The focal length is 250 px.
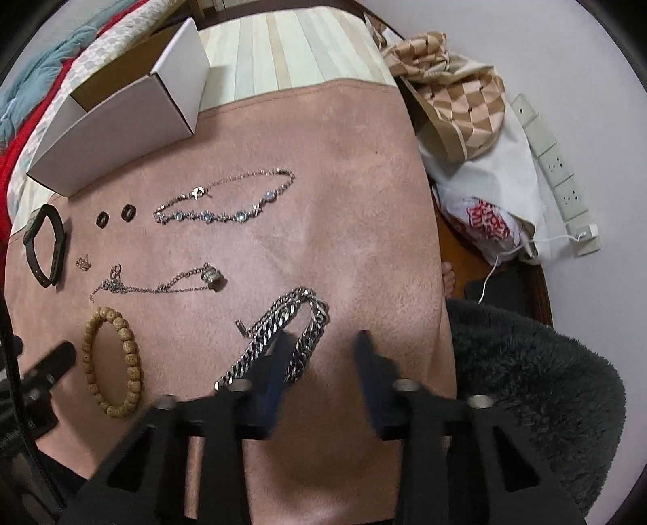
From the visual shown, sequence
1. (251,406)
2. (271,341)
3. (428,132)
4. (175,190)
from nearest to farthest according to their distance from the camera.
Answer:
(251,406)
(271,341)
(175,190)
(428,132)

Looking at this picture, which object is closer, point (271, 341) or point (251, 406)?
point (251, 406)

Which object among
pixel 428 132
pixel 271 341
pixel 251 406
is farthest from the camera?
pixel 428 132

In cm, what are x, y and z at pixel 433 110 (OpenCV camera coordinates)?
(24.4, -35.9, 42.1)

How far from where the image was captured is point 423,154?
570 mm

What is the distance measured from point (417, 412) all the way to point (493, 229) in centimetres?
52.2

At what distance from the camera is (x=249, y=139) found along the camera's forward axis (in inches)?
5.98

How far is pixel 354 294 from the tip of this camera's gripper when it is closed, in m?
0.03

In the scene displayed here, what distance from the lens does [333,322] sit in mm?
128

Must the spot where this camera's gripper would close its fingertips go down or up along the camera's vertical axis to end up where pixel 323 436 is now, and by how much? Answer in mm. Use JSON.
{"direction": "down", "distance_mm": 52}

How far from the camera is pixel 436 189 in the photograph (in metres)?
0.59

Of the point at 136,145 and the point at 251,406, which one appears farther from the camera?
the point at 136,145

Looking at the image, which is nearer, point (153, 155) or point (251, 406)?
point (251, 406)

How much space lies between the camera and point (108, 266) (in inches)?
5.26

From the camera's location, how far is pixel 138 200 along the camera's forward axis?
144 millimetres

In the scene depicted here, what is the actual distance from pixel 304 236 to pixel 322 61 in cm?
18.6

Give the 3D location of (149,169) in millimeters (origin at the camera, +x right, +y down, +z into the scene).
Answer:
(-136, -83, 149)

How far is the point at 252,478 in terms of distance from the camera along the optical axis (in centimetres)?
10.7

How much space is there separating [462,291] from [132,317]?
0.67 metres

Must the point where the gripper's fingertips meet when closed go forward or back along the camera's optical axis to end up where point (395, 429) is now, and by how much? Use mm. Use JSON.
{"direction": "back", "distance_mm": 63}

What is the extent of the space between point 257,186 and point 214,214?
0.103ft

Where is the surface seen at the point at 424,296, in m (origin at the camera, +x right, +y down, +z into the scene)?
(0.057, 0.012, 0.130)

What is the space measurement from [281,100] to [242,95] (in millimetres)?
38

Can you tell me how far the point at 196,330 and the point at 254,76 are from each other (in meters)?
0.22

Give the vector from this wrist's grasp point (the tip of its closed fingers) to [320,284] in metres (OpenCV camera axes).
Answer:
(-0.002, -0.031, 0.003)

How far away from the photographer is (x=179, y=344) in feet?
0.41

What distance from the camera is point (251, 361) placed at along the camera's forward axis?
0.398 ft
